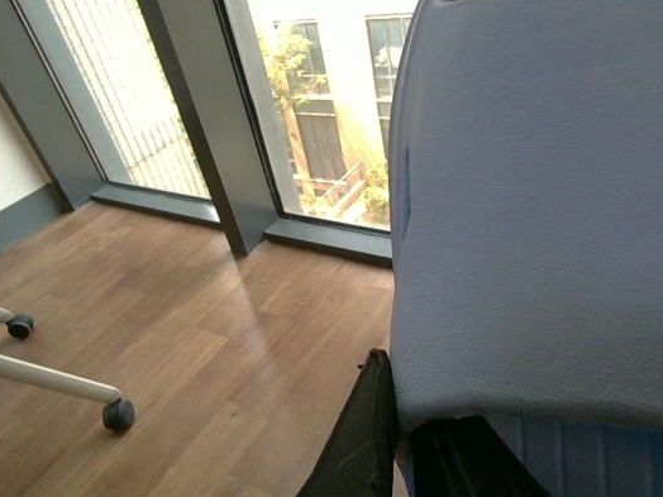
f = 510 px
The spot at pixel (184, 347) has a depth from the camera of 114 centimeters.
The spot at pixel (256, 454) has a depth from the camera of 87 centimeters.
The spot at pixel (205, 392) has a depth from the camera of 102 centimeters.
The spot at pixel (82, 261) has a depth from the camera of 157 centimeters.
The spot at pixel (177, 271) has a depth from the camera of 142 centimeters.
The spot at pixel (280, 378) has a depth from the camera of 101 centimeters.
